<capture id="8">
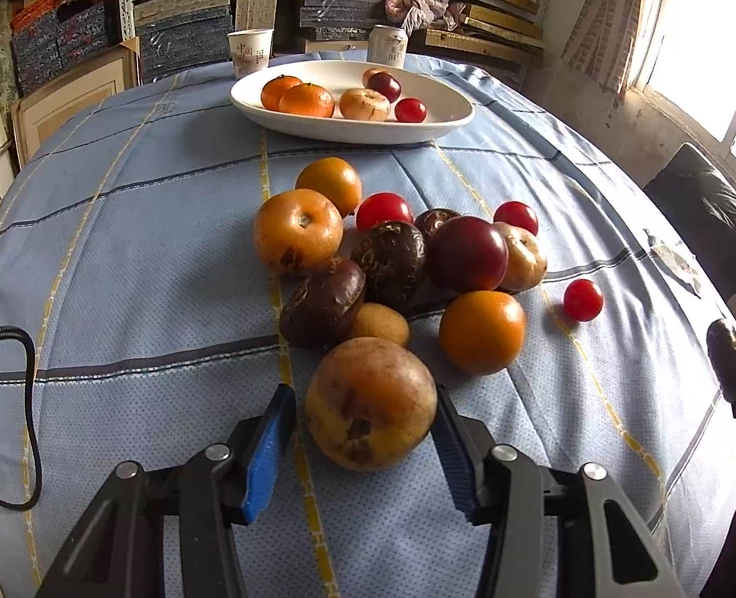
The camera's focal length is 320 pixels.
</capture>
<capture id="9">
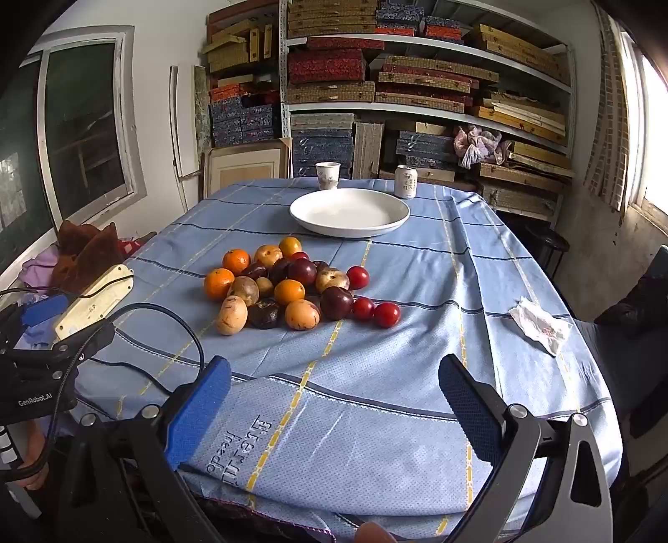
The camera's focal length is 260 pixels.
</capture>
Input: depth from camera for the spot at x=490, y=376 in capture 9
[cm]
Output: 22.8 centimetres
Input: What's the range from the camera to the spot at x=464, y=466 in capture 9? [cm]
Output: 14.9 centimetres
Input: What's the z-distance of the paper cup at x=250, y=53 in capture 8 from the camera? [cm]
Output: 34.8 centimetres
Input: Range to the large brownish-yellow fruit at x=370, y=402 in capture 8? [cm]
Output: 9.1 centimetres
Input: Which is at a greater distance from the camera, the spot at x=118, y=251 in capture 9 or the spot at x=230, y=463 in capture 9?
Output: the spot at x=118, y=251 in capture 9
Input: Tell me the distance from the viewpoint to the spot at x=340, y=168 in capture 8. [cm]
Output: 16.9 centimetres
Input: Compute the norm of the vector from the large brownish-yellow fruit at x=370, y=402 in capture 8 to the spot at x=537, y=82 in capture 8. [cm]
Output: 192.5 centimetres
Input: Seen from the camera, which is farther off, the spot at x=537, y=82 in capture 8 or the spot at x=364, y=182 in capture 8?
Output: the spot at x=537, y=82 in capture 8
